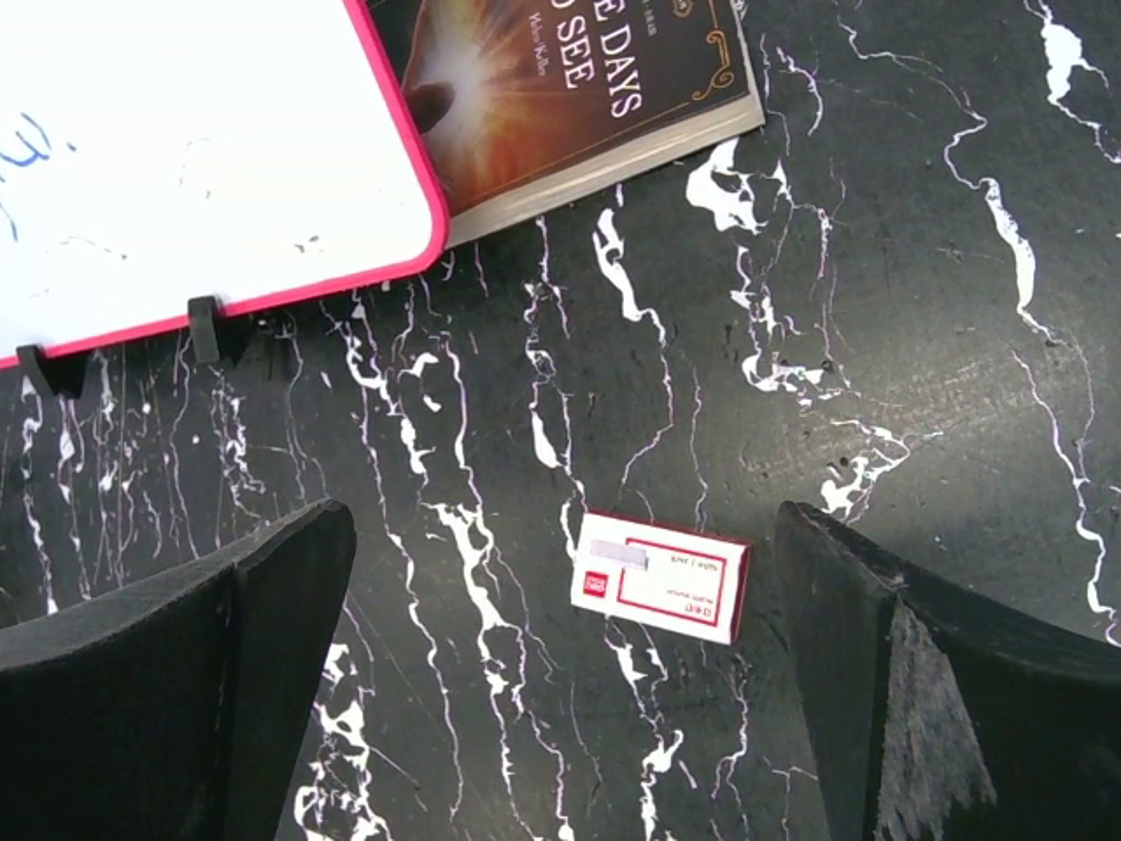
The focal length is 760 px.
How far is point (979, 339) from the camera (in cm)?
26.7
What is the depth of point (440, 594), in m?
0.356
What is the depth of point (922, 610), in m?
0.088
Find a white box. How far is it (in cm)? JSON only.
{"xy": [659, 577], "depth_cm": 30.0}
